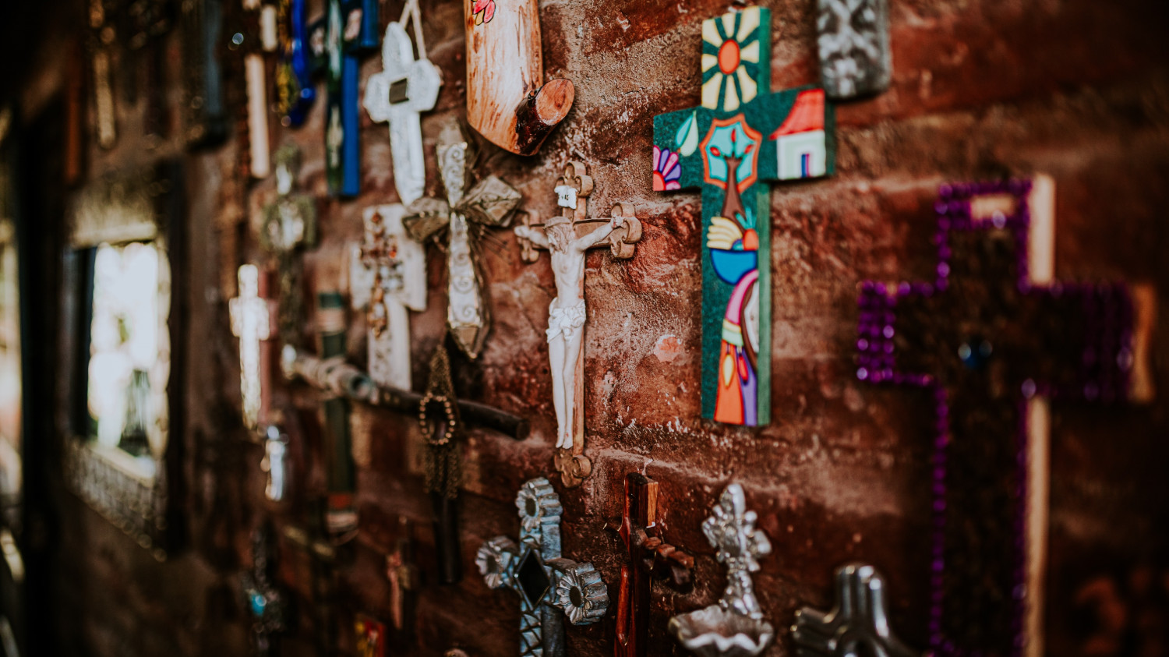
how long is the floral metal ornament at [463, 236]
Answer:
19.8 centimetres
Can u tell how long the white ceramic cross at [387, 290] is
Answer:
17.1 centimetres
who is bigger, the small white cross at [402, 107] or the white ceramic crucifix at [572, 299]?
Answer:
The white ceramic crucifix
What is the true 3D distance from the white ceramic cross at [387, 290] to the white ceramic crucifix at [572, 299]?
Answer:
23.9 centimetres
